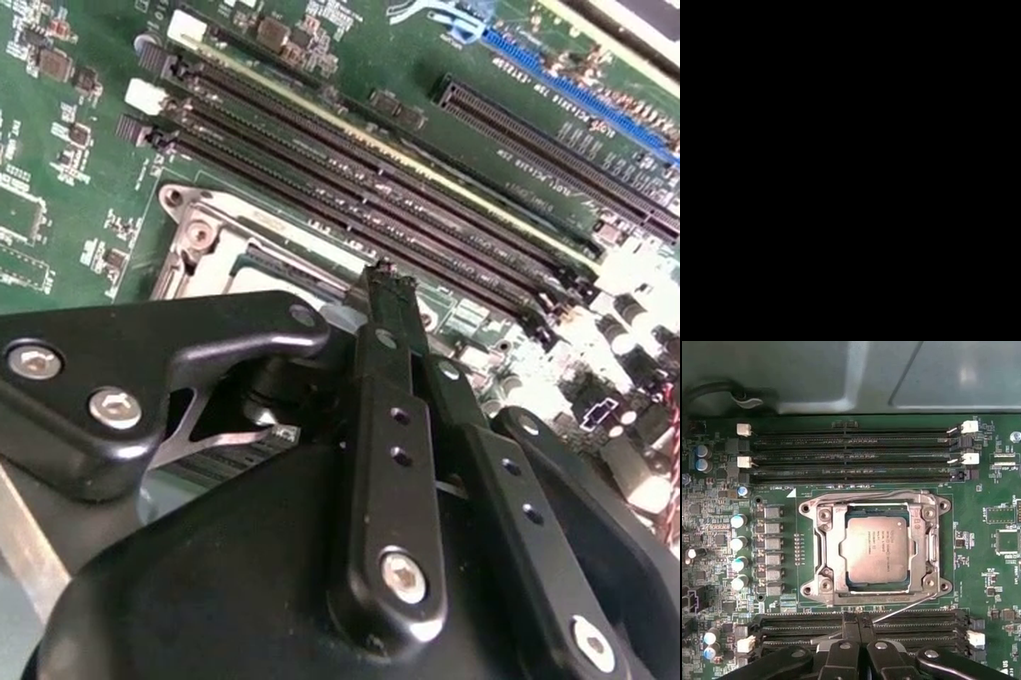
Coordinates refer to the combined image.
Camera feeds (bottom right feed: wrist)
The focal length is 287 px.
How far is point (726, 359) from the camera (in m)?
0.13
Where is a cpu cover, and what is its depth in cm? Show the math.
Pixel: (926, 550)
Opposite edges: (813, 549), (938, 548)
Apparent size = √((938 - 813)² + (549 - 548)²) = 125 px
True size ≈ 8.3 cm
Distance = focal length · true size / apparent size = 287 · 8.3 / 125 = 19.1 cm
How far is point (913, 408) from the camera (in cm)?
19.0
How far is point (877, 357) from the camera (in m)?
0.13
